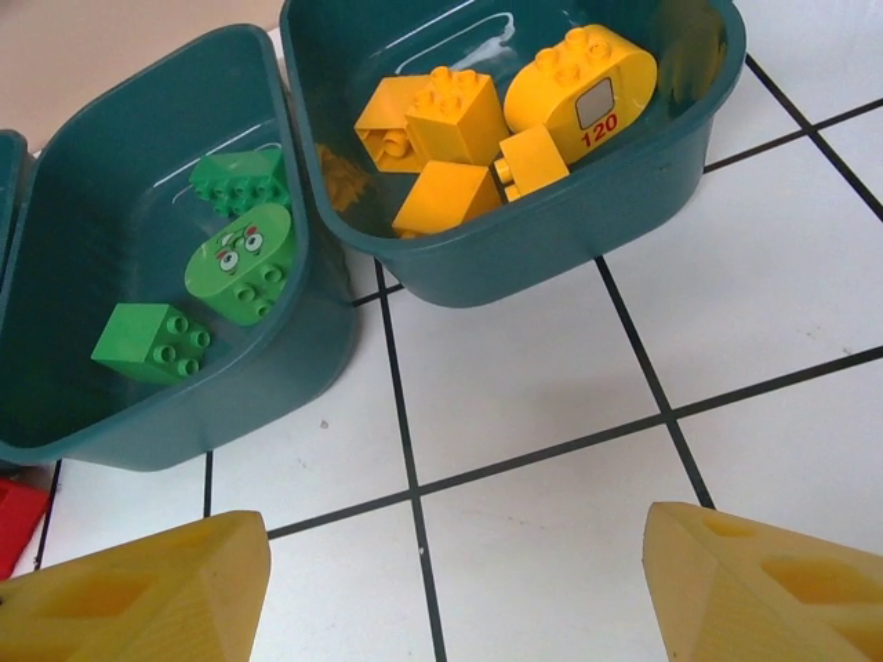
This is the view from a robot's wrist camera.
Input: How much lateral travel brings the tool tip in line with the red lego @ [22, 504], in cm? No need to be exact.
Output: Left: 21 cm.
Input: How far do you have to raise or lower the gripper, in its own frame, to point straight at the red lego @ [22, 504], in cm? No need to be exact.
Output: Down: 12 cm.
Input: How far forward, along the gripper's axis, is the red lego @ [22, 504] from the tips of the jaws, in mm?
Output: Around 133 mm.
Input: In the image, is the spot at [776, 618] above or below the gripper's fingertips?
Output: Below.
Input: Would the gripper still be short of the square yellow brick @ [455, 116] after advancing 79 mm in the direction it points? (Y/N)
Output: Y.
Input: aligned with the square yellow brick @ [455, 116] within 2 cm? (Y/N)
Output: N.
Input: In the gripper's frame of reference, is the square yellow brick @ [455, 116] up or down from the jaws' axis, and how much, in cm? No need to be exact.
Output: Up: 5 cm.
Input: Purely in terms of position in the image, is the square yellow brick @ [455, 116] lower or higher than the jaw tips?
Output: Higher.
